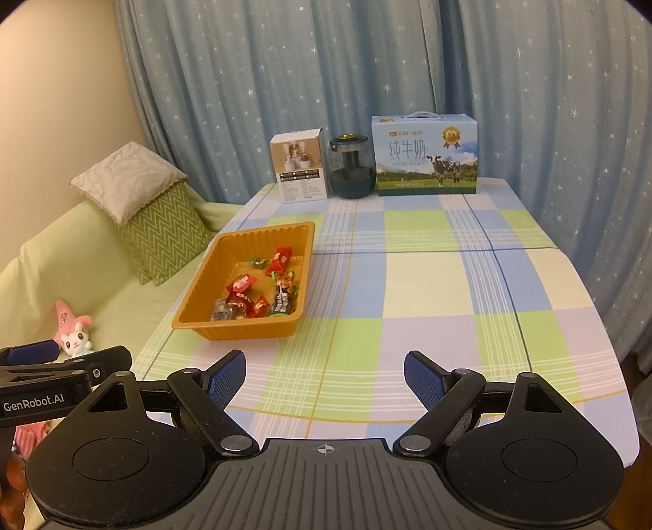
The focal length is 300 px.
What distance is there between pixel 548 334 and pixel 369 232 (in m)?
0.424

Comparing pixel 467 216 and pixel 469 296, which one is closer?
pixel 469 296

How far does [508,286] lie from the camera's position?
46.7 cm

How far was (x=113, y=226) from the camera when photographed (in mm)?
1144

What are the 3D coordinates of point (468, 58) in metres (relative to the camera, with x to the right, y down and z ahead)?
(0.412, -0.642, 0.626)

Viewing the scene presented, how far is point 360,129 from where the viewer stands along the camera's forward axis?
38.99 inches

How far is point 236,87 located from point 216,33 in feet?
0.948

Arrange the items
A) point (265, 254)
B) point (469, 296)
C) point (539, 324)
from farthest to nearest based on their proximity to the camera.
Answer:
point (265, 254) → point (469, 296) → point (539, 324)

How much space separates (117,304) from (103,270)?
175 millimetres

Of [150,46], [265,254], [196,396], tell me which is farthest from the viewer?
[150,46]

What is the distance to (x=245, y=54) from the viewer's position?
3.072 ft

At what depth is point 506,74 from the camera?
2.062ft

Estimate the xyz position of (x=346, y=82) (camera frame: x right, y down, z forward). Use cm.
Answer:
(7.3, -67.7, 87.9)

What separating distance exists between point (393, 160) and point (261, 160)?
72.7 cm

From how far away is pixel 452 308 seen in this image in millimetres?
456

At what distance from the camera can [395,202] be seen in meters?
0.756

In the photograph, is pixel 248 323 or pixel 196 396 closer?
pixel 196 396

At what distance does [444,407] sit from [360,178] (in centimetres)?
76.9

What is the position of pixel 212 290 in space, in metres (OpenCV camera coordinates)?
(-0.211, 0.016, 0.547)

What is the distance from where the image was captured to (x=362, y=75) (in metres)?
0.854

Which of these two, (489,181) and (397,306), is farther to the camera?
(489,181)

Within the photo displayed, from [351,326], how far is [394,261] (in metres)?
0.176

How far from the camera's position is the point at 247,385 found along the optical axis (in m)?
0.408
